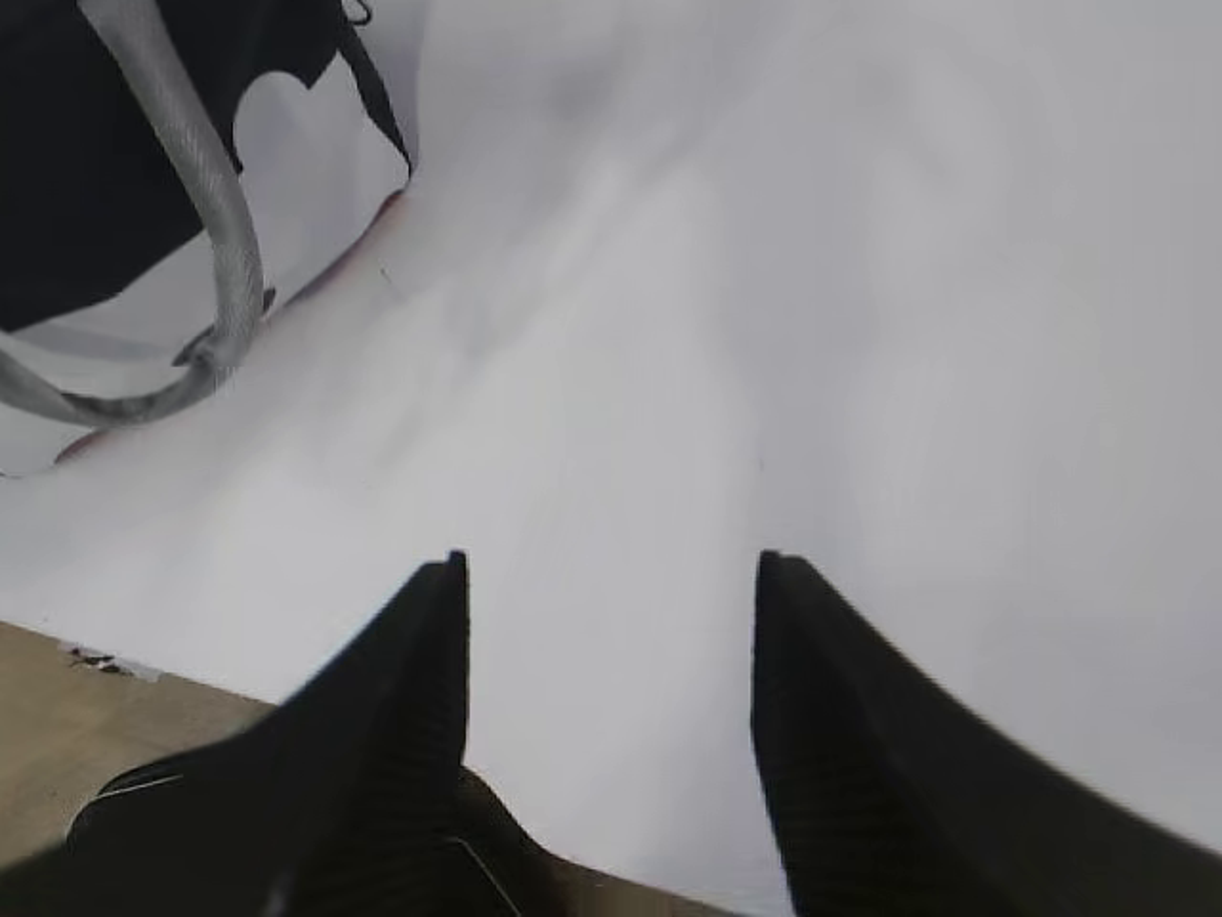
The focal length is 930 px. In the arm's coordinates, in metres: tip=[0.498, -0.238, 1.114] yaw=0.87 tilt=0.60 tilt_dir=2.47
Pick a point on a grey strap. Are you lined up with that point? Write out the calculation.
Grey strap: pixel (128, 27)
Spot straight below the gripper: (608, 599)
Offset right in the picture ~ -0.127 m
Offset up in the picture ~ 0.154 m
Picture right, in the arm's axes = (cos(yaw), sin(yaw)) = (cos(0.87), sin(0.87)) = (0.645, 0.764)
Picture up, in the arm's axes = (-sin(yaw), cos(yaw)) = (-0.764, 0.645)
Move = offset right * picture right + offset up * picture up = -0.127 * (0.645, 0.764) + 0.154 * (-0.764, 0.645) = (-0.200, 0.002) m
Goal = tip + move = (0.498, -0.238) + (-0.200, 0.002) = (0.298, -0.236) m
Distance to move = sqrt((-0.200)**2 + 0.002**2) = 0.200 m
Lined up (within 0.02 m)? 0.200 >= 0.02, so no
